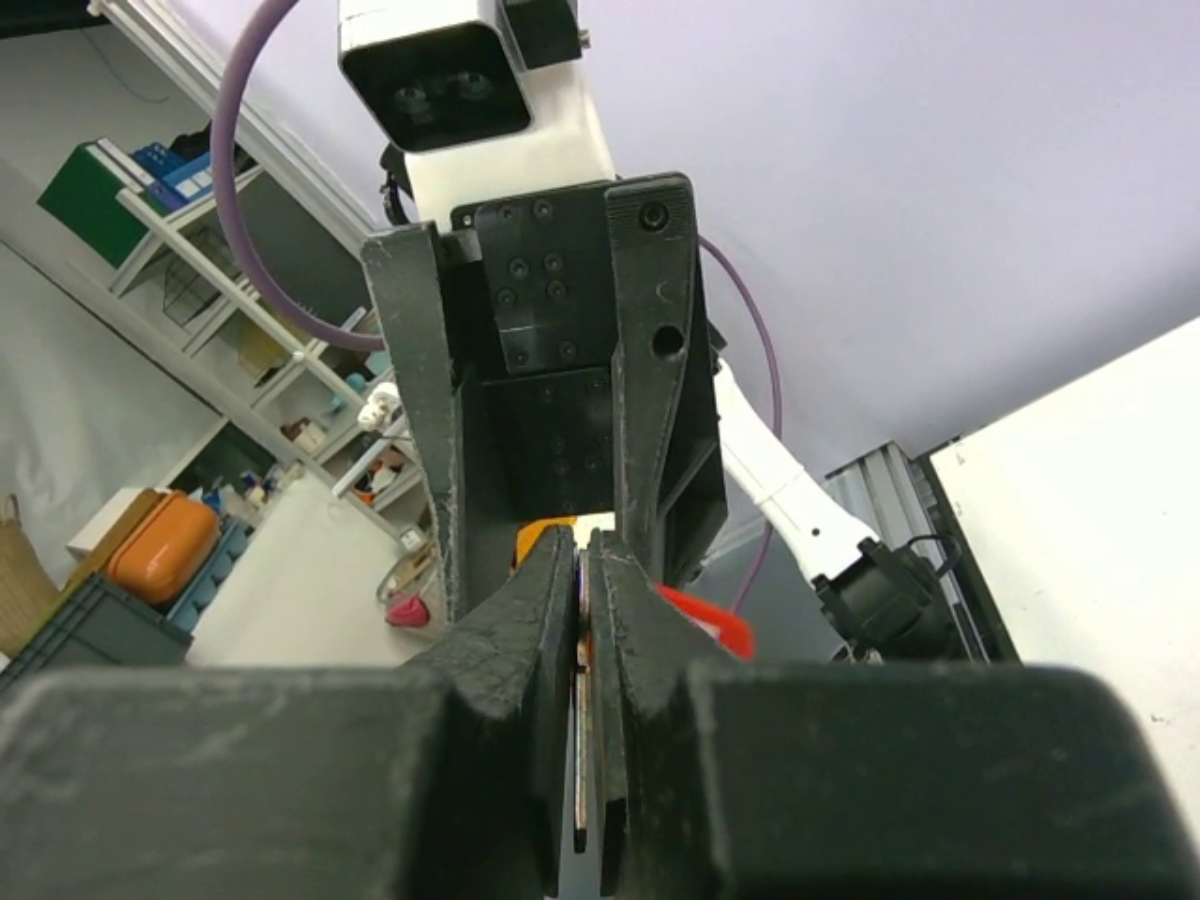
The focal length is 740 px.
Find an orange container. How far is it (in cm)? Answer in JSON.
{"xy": [173, 542], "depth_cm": 231.9}
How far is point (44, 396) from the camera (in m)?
2.510
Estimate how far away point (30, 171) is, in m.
2.563
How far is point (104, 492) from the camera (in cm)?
250.5
